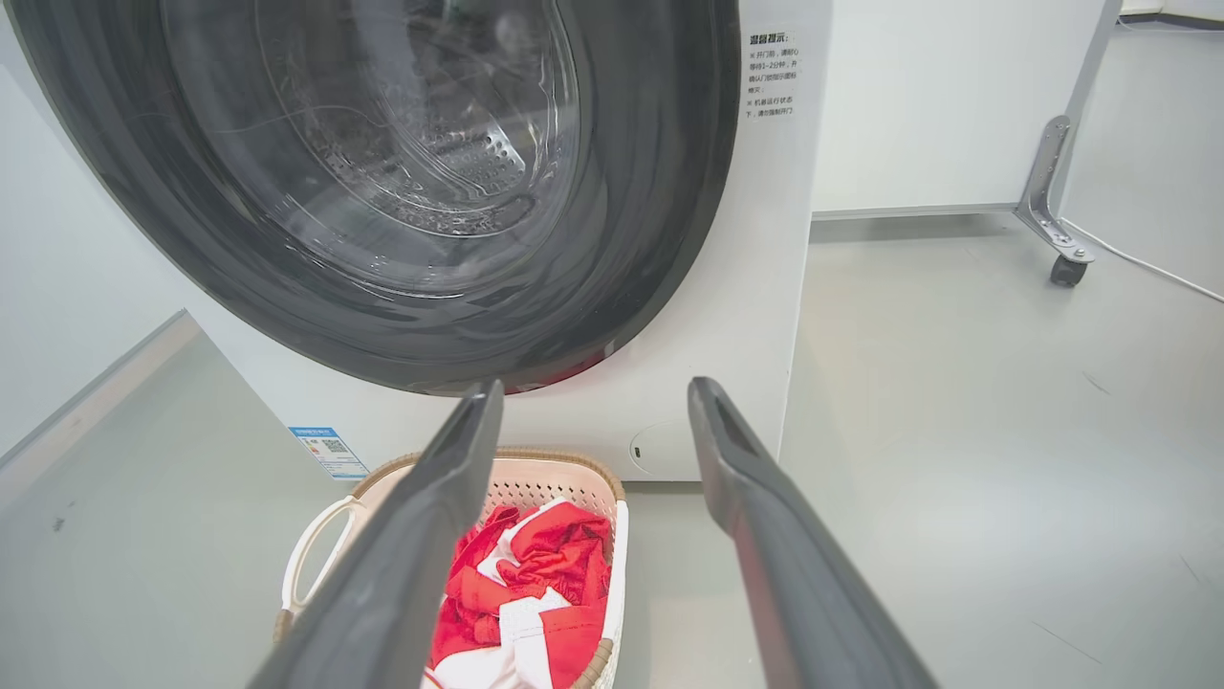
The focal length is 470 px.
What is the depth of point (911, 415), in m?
0.658
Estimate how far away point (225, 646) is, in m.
0.531
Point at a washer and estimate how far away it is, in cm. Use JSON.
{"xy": [465, 192], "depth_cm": 40.5}
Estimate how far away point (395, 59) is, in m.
0.345
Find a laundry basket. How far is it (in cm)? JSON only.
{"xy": [537, 475], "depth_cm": 48.6}
